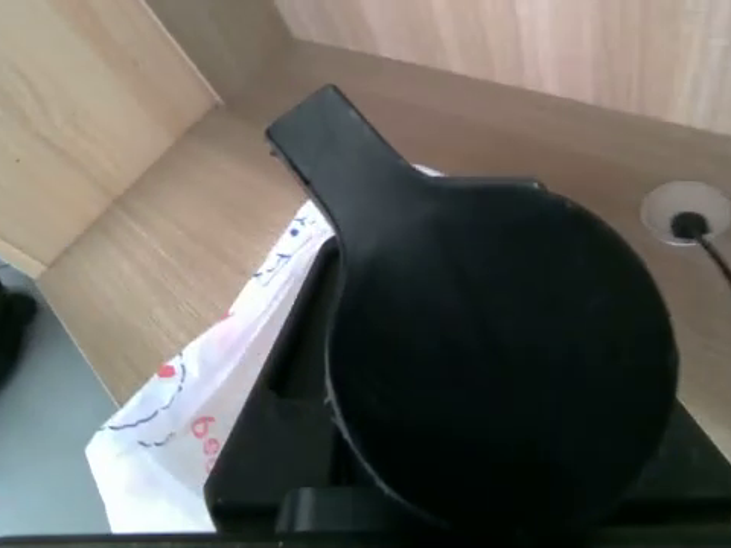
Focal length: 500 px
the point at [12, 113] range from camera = 56 cm
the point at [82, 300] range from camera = 58 cm
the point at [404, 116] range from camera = 55 cm
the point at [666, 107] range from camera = 39 cm
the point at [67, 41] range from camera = 56 cm
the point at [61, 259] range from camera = 65 cm
